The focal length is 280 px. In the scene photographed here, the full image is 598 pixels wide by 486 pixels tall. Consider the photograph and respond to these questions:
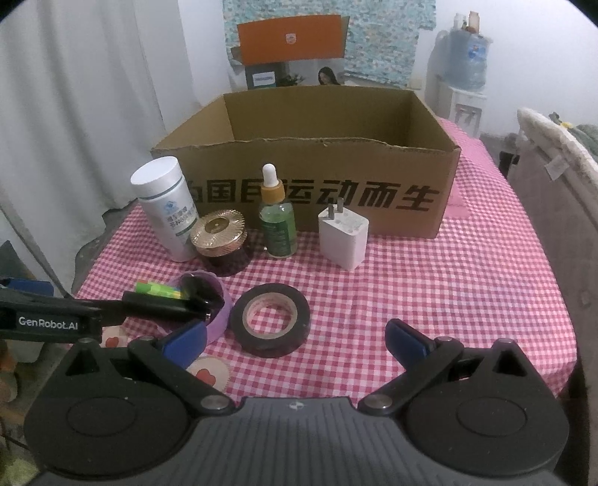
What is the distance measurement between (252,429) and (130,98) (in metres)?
1.47

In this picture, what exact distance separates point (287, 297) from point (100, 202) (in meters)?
1.30

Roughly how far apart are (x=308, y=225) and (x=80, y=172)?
119.3 cm

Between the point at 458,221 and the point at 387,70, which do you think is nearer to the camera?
the point at 458,221

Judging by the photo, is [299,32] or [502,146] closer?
[299,32]

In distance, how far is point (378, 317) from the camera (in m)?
0.23

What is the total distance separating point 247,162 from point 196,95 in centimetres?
132.2

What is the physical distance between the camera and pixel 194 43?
1066 mm

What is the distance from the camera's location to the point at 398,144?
1.348ft

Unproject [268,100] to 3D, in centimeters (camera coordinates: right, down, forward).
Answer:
(-4.9, -24.4, 39.7)

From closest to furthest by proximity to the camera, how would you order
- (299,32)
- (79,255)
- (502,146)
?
1. (299,32)
2. (79,255)
3. (502,146)

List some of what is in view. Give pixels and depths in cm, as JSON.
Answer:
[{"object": "box", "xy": [310, 187], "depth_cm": 26.5}, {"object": "cloth", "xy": [449, 292], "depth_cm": 23.8}, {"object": "tape roll", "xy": [270, 320], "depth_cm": 23.7}, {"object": "gold-lidded jar", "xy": [221, 239], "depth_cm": 25.0}, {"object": "white bottle", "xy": [166, 209], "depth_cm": 24.3}, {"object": "dropper bottle", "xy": [277, 221], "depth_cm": 25.1}]

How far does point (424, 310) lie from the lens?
0.752ft

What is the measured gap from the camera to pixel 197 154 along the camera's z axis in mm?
251

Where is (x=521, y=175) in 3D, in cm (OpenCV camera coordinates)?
(64.0, -22.7, 59.2)

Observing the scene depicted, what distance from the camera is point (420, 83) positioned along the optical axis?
1.47m

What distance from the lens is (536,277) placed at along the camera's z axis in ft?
0.77

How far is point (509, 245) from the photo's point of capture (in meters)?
0.27
